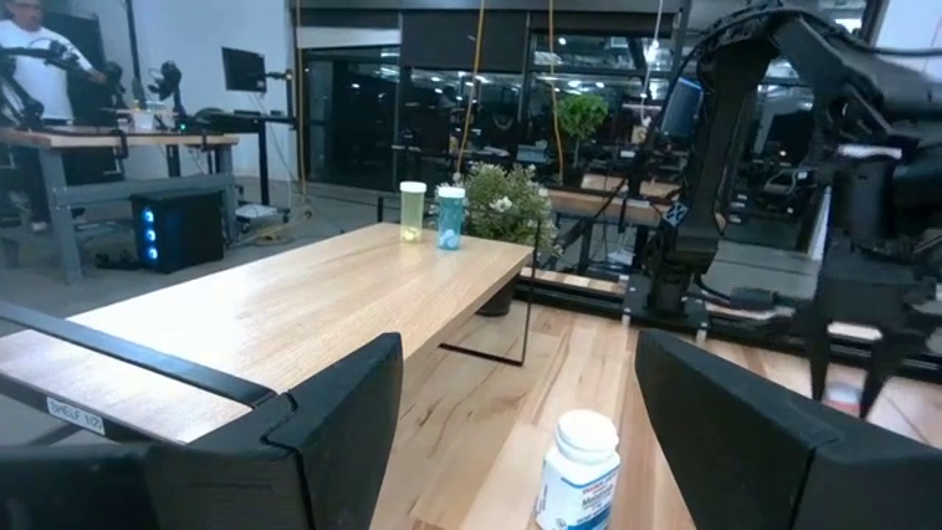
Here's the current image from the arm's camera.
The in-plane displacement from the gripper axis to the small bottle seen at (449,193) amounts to 3.8 centimetres left and 3.7 centimetres down.
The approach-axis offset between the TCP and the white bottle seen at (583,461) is 15.5 centimetres.
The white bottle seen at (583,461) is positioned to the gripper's right.
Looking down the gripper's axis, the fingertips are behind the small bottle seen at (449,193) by 38.2 centimetres.
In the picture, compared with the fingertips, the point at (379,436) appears lower.
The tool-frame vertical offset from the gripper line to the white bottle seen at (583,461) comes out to 17.0 centimetres down.
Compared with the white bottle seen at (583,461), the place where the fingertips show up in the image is higher.
